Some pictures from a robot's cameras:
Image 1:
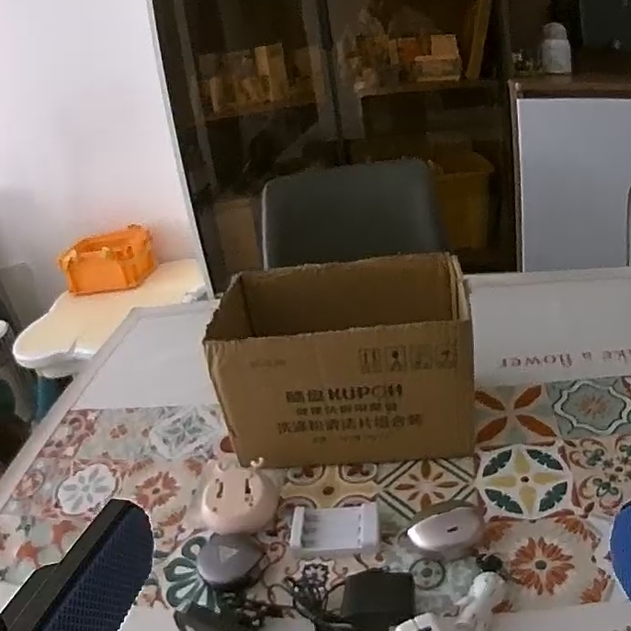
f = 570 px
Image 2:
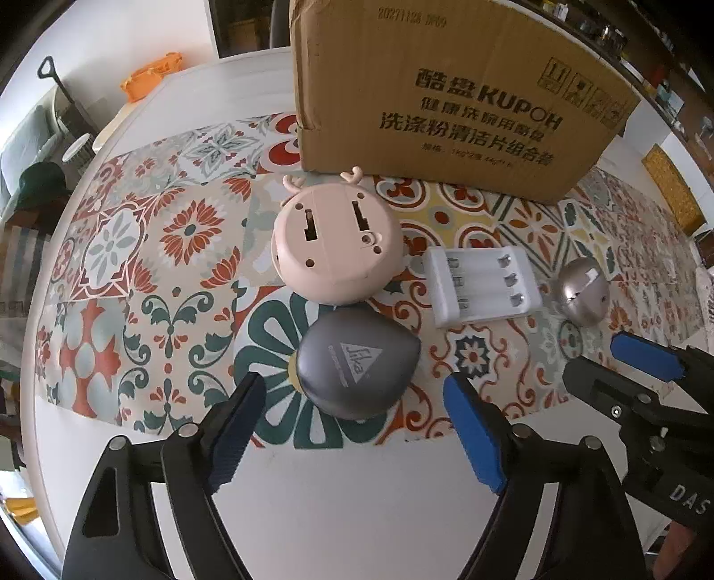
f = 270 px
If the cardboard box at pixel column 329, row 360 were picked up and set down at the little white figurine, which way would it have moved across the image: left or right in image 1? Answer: Right.
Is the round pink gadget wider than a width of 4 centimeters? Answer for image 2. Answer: Yes.
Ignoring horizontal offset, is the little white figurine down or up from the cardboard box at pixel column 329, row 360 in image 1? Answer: Down.
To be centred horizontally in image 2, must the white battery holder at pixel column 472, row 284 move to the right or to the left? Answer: Left.
